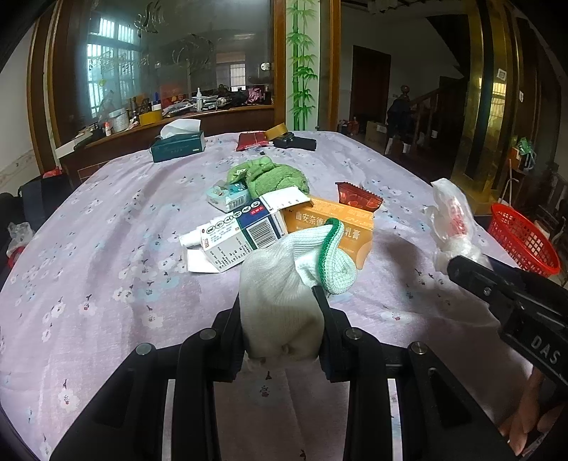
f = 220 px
**In terms of distance to the camera, which is greater: the point at pixel <280, 284> or the teal tissue box at pixel <178, 144>?**
As for the point at pixel <280, 284> and the teal tissue box at pixel <178, 144>, the farther away is the teal tissue box.

**I need to know which is nearer the camera, the lilac flowered tablecloth at pixel <107, 248> or the red pouch at pixel <250, 140>.**
When the lilac flowered tablecloth at pixel <107, 248> and the red pouch at pixel <250, 140> are compared by distance to the camera, the closer is the lilac flowered tablecloth.

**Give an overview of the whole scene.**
A large table with a pale floral covering stands in a room, with a pile of boxes, wrappers and a bunched green item on it. Black gripper arms reach in from the bottom and right, with whitish, soft-looking items at their tips. Behind the table are a cluttered wooden counter, large glass panels and a green bamboo decoration.

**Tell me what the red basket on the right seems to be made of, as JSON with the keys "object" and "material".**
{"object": "red basket", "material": "plastic"}

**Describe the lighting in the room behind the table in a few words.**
Dim, with a darker background

**How far does the camera sit from the red wrapper at pixel <359, 199>?**
Relative to the camera, the red wrapper at pixel <359, 199> sits at a depth of 20.5 cm.

**Estimate how far from the lens the green cloth at pixel <273, 177> is.**
The distance between the lens and the green cloth at pixel <273, 177> is 25.3 cm.

